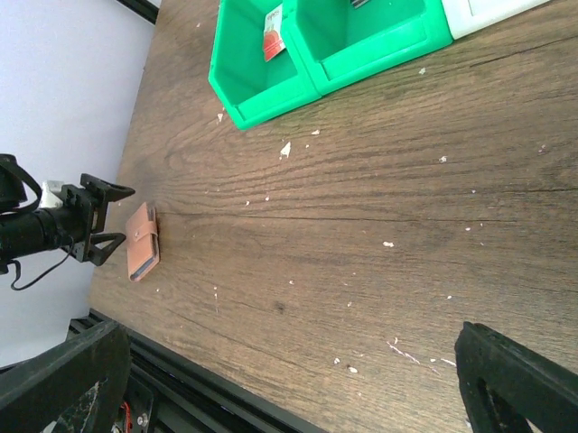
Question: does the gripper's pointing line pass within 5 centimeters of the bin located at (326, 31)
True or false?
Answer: false

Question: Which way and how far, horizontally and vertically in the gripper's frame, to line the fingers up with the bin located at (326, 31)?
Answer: 3.2 centimeters right, 9.1 centimeters up

